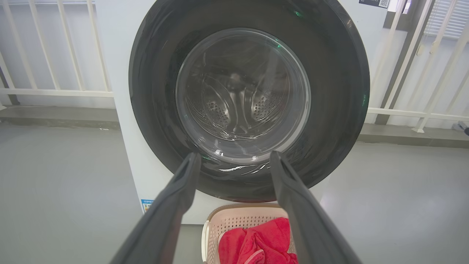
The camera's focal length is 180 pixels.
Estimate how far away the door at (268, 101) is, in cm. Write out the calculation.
Real span ≈ 49.8 cm
Edges: (131, 101), (368, 101)
Span in the image = 368 - 131 = 237 px
Depth = focal length * real span / span in the image = 180 * 49.8 / 237 = 37.8 cm
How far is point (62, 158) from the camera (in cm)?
92.9
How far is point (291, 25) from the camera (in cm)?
34.2
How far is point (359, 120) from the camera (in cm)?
35.9
